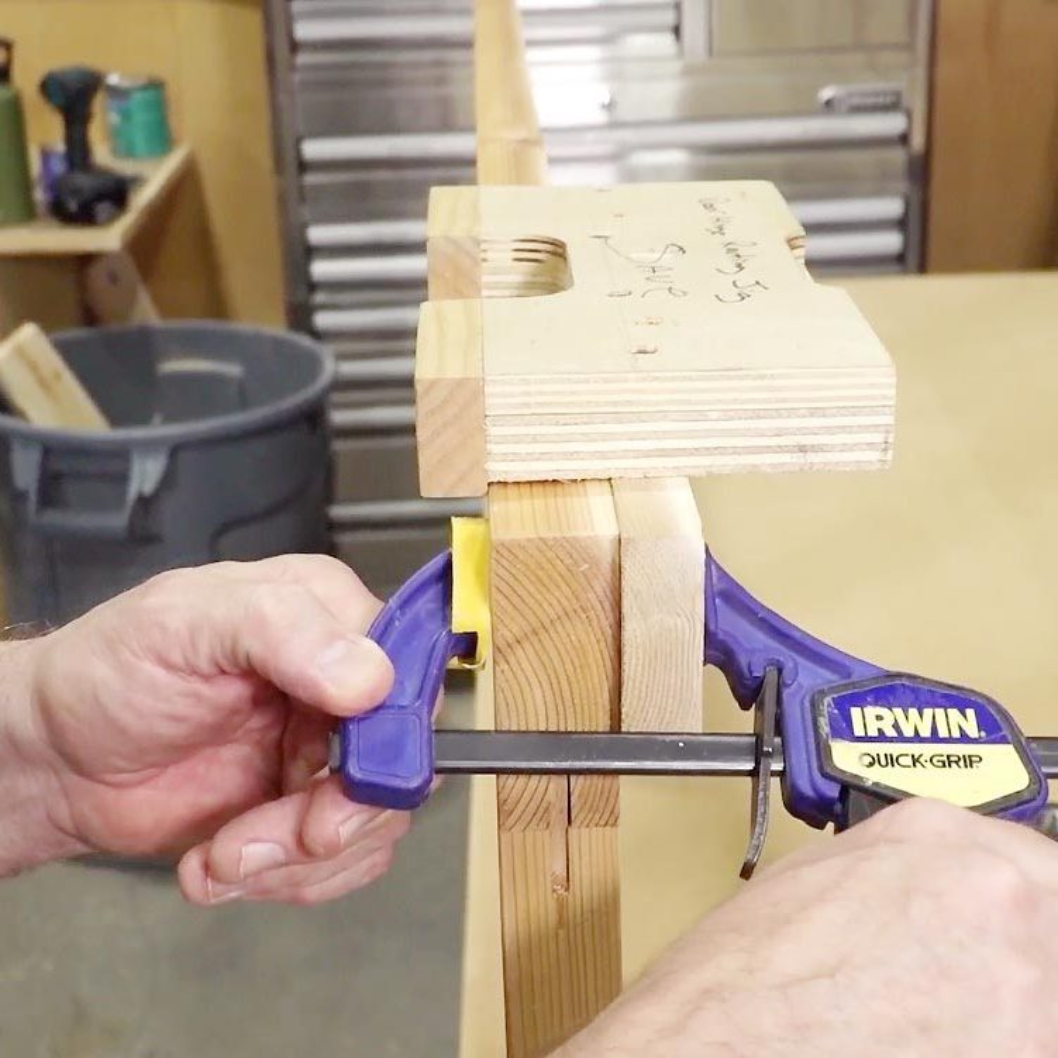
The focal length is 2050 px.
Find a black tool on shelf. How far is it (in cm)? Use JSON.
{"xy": [82, 171], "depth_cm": 233.5}
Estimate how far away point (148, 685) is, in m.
0.966
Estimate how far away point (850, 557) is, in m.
1.278
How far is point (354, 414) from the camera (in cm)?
260.8
